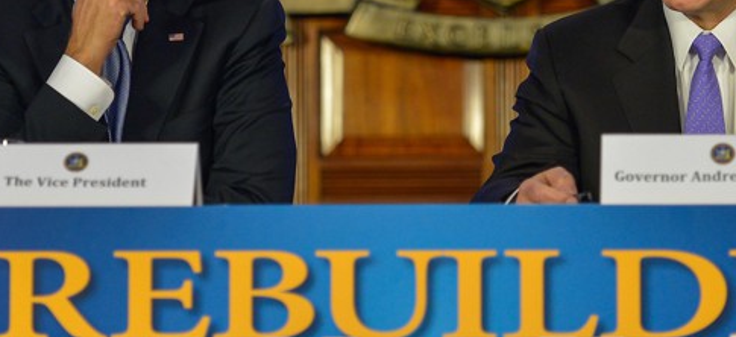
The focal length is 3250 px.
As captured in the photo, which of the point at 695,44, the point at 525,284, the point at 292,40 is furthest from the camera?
the point at 292,40

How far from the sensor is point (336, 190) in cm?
905

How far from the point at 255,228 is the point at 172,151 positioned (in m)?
0.24

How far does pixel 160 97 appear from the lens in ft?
14.7

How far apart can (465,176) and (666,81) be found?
471 centimetres

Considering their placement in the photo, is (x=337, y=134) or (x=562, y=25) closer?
(x=562, y=25)

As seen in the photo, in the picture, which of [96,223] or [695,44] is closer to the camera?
[96,223]

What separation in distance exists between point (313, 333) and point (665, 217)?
1.05 ft

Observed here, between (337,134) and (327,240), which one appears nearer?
(327,240)

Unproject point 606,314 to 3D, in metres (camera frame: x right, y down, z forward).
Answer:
(0.20, 0.12, 2.75)

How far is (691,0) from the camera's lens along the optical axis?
442 cm

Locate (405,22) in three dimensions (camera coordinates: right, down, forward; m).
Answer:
(0.10, -0.40, 8.81)

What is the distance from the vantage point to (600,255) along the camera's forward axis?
2.77 meters

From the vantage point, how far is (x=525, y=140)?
4.43m

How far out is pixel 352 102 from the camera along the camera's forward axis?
29.8ft

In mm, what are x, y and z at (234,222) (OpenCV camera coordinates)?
(-116, 47, 2815)

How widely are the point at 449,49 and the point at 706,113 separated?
4.60 meters

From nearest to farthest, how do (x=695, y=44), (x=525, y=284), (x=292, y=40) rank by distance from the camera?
(x=525, y=284), (x=695, y=44), (x=292, y=40)

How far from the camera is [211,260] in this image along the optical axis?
2808mm

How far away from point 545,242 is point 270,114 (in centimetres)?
182

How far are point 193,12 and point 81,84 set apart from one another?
24.7 inches

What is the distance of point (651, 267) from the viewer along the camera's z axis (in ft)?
9.09

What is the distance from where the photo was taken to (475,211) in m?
2.79
